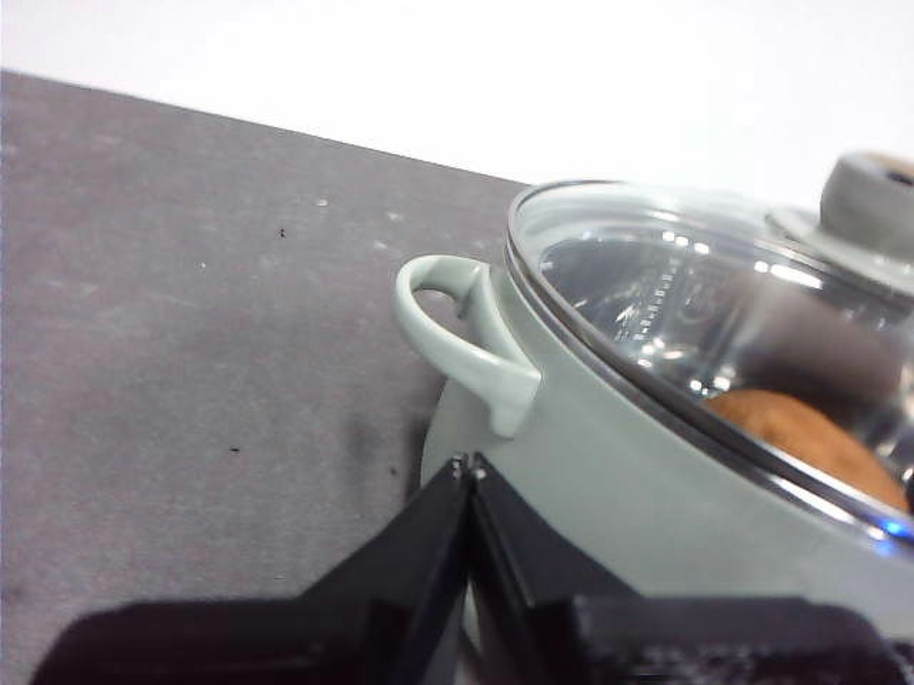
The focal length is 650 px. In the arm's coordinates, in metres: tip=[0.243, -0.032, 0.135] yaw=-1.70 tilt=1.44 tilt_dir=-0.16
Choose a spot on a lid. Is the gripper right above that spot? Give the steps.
Lid: pixel (670, 308)
Going straight down, the gripper lands: below the picture
Offset right in the picture ~ 0.120 m
Offset up in the picture ~ 0.221 m
Picture right, in the arm's axes = (cos(yaw), sin(yaw)) = (cos(-1.70), sin(-1.70)) = (-0.129, -0.992)
Picture up, in the arm's axes = (-sin(yaw), cos(yaw)) = (0.992, -0.129)
Move = offset right * picture right + offset up * picture up = 0.120 * (-0.129, -0.992) + 0.221 * (0.992, -0.129) = (0.204, -0.148) m
Goal = tip + move = (0.243, -0.032) + (0.204, -0.148) = (0.447, -0.180) m
Distance to move = sqrt(0.204**2 + (-0.148)**2) = 0.252 m
Lined up (within 0.02 m)? 0.252 >= 0.02, so no
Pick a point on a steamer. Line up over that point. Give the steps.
Steamer: pixel (629, 487)
Going straight down, the gripper lands: below the picture
Offset right in the picture ~ 0.047 m
Offset up in the picture ~ 0.036 m
Picture right, in the arm's axes = (cos(yaw), sin(yaw)) = (cos(-1.70), sin(-1.70)) = (-0.129, -0.992)
Picture up, in the arm's axes = (-sin(yaw), cos(yaw)) = (0.992, -0.129)
Move = offset right * picture right + offset up * picture up = 0.047 * (-0.129, -0.992) + 0.036 * (0.992, -0.129) = (0.030, -0.051) m
Goal = tip + move = (0.243, -0.032) + (0.030, -0.051) = (0.273, -0.083) m
Distance to move = sqrt(0.030**2 + (-0.051)**2) = 0.059 m
Lined up to begin with (within 0.02 m)? 0.059 >= 0.02, so no
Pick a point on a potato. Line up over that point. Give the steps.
Potato: pixel (807, 440)
Going straight down, the gripper lands: below the picture
Offset right in the picture ~ 0.149 m
Offset up in the picture ~ 0.116 m
Picture right, in the arm's axes = (cos(yaw), sin(yaw)) = (cos(-1.70), sin(-1.70)) = (-0.129, -0.992)
Picture up, in the arm's axes = (-sin(yaw), cos(yaw)) = (0.992, -0.129)
Move = offset right * picture right + offset up * picture up = 0.149 * (-0.129, -0.992) + 0.116 * (0.992, -0.129) = (0.096, -0.163) m
Goal = tip + move = (0.243, -0.032) + (0.096, -0.163) = (0.339, -0.195) m
Distance to move = sqrt(0.096**2 + (-0.163)**2) = 0.189 m
Lined up to begin with (within 0.02 m)? 0.189 >= 0.02, so no
